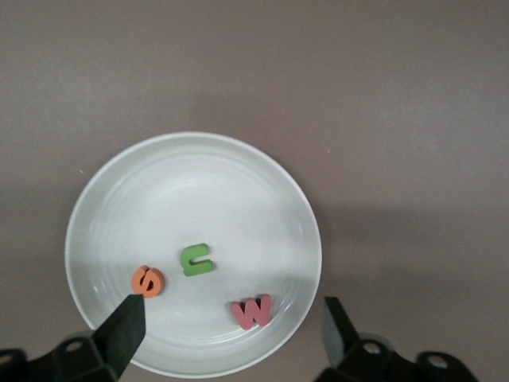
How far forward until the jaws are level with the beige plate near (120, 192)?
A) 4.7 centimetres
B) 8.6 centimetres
B

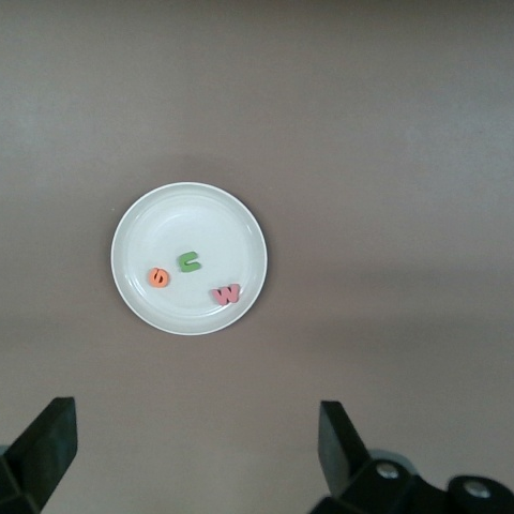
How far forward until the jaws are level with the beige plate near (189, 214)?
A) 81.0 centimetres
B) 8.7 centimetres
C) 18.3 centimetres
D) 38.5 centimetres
D

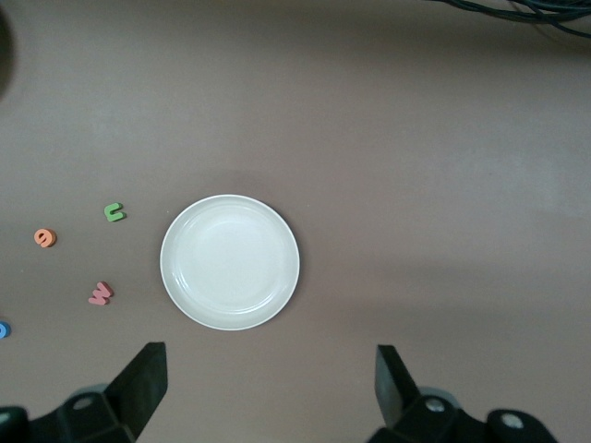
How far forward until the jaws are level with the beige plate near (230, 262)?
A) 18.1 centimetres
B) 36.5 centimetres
B

